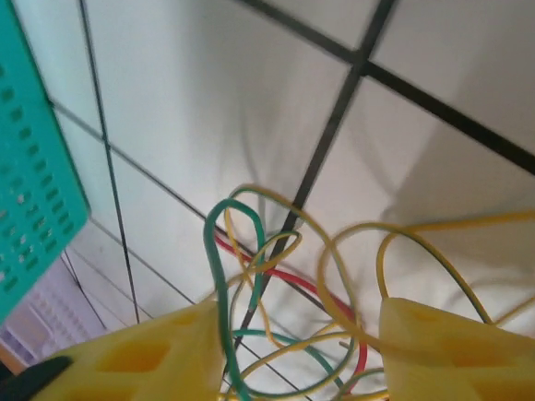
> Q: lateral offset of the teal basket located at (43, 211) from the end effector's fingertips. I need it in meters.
left 0.141
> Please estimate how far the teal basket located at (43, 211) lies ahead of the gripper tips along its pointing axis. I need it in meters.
0.102
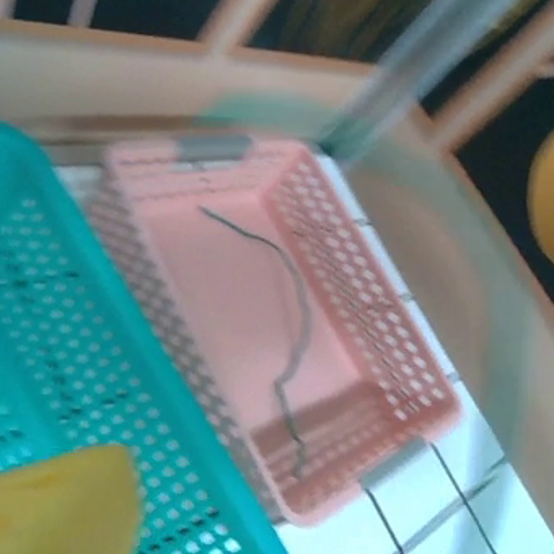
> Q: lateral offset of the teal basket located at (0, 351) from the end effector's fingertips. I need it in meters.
left 0.231
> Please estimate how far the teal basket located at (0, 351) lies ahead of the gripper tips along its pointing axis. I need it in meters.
0.264
